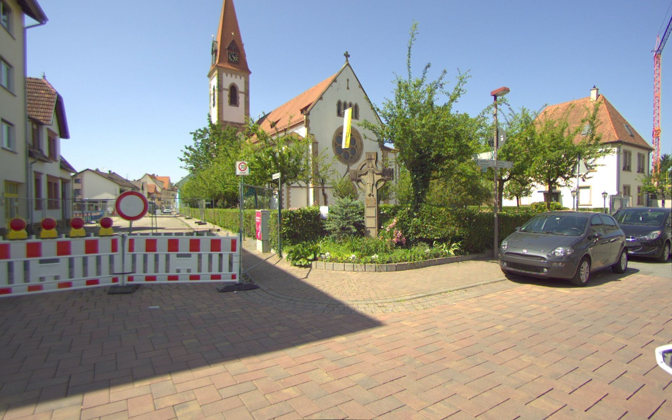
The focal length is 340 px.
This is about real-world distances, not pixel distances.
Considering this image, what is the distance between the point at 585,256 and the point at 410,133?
15.6ft

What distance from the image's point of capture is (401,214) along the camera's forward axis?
10.4 metres

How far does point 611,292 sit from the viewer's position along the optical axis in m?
6.31

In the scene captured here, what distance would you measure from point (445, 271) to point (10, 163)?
2155 cm

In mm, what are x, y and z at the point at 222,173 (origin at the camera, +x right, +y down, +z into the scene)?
(-7130, -2310, 21135)

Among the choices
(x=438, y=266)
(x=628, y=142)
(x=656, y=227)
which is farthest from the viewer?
(x=628, y=142)

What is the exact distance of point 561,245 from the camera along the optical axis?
6937 millimetres

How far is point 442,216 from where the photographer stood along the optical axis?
32.2ft

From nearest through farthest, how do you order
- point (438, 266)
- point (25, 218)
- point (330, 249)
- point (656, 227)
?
1. point (438, 266)
2. point (330, 249)
3. point (656, 227)
4. point (25, 218)

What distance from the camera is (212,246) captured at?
704 cm

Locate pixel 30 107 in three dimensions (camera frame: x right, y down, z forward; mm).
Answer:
(-19346, -6328, 21684)

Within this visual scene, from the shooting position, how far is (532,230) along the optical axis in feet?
25.3

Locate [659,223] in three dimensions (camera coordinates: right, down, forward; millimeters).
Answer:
(9879, 316, 10594)

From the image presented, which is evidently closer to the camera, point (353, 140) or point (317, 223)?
point (317, 223)

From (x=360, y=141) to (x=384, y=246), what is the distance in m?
37.6

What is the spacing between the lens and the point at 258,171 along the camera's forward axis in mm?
14773

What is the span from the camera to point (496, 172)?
37.4ft

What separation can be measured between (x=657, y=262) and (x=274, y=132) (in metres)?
13.8

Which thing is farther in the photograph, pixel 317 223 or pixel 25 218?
pixel 25 218

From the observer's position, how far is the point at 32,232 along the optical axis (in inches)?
745

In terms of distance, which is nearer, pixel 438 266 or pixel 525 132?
pixel 438 266

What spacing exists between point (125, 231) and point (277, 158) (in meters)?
12.3

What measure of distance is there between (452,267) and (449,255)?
0.95 m
